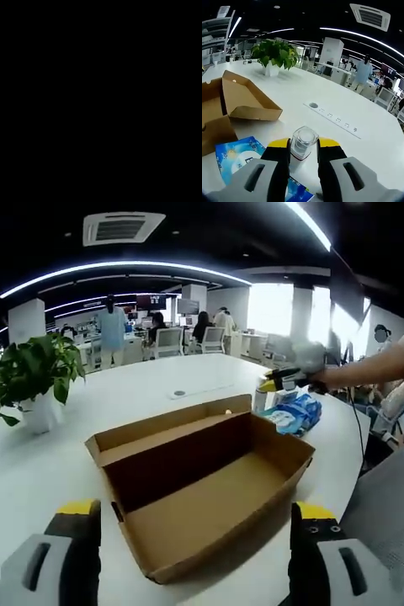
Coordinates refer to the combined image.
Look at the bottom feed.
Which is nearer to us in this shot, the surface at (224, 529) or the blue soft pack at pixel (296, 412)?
surface at (224, 529)
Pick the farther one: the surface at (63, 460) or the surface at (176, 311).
surface at (176, 311)
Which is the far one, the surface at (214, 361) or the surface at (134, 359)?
surface at (134, 359)
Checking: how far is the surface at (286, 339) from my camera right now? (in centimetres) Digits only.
376.4
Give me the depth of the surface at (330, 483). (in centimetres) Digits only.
27.6
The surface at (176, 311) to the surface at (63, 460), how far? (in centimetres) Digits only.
377.5
